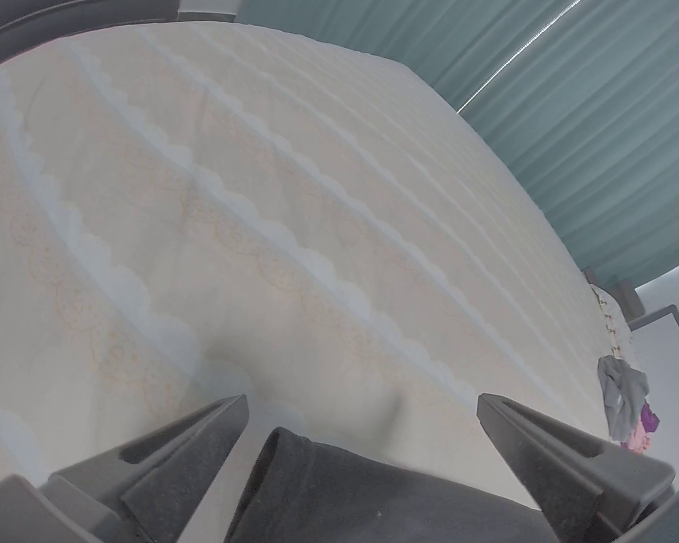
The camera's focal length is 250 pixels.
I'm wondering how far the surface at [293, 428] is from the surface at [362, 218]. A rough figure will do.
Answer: 15 cm
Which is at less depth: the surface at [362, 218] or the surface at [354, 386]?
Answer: The surface at [354, 386]
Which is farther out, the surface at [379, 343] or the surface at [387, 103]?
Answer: The surface at [387, 103]
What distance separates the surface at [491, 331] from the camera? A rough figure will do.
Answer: 22 cm
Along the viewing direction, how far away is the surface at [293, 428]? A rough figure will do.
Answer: 10 cm
